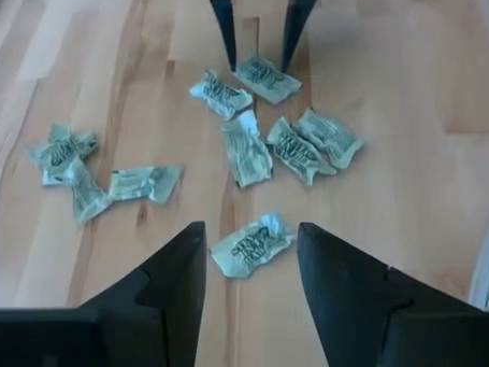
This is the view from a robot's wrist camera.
What length does the green-white paper packet at x=253, y=244 have?
=> Best guess, 51 millimetres.
From where this photo was taken, how far away is the green-white paper packet at x=253, y=244?
=> Roughly 225 millimetres.
How wide is the green-white paper packet at x=253, y=244 where the fingers would close on it?
=> Somewhere near 27 millimetres.
What's the z-distance of the pale green packet at x=272, y=83 from the camera?
=> 286 millimetres.
